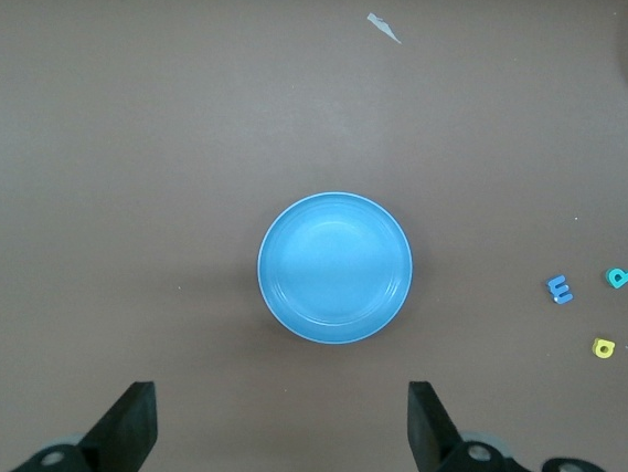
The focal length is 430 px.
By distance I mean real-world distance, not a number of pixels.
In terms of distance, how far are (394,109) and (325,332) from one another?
30.4 centimetres

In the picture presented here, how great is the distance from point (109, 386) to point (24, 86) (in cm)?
41.6

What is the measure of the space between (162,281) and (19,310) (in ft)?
0.669

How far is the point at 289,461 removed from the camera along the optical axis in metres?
0.608

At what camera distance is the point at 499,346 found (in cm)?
59.0

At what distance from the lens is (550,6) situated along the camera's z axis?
1.769 ft

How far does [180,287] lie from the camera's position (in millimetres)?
577

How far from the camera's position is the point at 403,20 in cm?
54.0

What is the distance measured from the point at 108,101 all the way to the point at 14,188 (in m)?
0.173

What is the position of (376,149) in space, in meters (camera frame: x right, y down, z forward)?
(0.082, -0.113, 0.558)

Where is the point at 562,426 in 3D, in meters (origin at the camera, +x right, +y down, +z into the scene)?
(0.350, 0.268, 0.605)

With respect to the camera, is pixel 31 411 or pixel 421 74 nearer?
pixel 421 74

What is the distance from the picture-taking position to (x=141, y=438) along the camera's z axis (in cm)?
13.8

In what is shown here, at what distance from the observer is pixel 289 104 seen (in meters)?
0.550

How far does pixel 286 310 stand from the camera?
1.854ft

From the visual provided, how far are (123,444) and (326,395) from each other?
50.5 cm

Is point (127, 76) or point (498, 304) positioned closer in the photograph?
point (127, 76)

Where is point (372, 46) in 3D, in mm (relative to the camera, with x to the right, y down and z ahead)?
(75, -242, 543)

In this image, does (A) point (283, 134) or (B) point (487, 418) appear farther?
(B) point (487, 418)

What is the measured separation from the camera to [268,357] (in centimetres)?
59.1

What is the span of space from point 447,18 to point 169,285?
50.4 centimetres
